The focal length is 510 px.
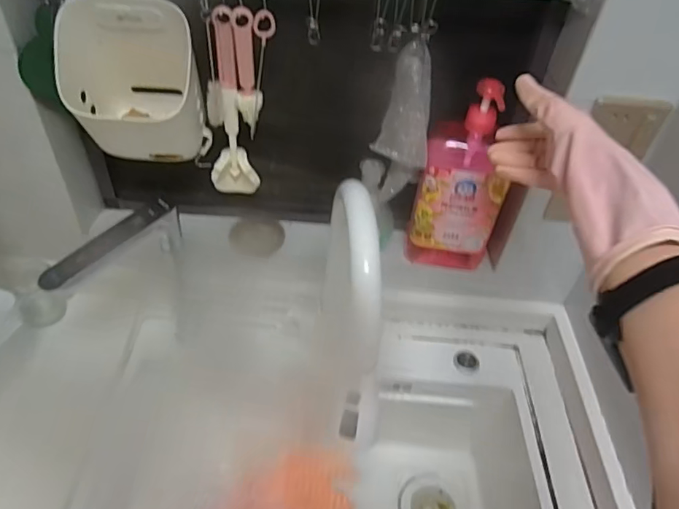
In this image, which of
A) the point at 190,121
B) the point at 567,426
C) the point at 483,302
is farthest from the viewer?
the point at 483,302

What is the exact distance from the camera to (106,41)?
617mm

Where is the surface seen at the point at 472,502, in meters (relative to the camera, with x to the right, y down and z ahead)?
(0.218, 0.404, 0.851)

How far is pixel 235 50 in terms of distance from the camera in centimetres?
58.8

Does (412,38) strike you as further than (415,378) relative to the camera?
No

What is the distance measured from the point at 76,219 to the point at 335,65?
448 mm

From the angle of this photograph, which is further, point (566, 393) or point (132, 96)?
point (566, 393)

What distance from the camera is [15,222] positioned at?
76.3cm

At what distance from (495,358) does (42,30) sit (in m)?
0.759

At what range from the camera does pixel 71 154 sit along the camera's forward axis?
70.8 centimetres

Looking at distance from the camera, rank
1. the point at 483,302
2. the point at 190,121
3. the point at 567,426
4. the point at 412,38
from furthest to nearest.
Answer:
the point at 483,302, the point at 567,426, the point at 190,121, the point at 412,38

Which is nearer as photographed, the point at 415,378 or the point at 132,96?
the point at 132,96

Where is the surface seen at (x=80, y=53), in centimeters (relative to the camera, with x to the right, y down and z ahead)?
(-31.3, -24.3, 60.3)

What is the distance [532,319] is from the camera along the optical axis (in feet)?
2.814

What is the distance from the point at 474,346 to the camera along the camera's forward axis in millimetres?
829

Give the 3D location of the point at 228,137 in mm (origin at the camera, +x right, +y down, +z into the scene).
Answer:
(-149, -158, 677)

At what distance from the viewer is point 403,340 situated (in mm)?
806

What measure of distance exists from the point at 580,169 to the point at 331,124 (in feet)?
1.428

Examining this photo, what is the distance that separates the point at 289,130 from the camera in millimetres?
764

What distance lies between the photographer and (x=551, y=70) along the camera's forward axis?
62.1 cm

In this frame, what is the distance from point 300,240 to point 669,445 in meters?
0.560

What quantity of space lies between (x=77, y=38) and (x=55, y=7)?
42 mm

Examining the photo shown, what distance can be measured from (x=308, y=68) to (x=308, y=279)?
30.7 centimetres
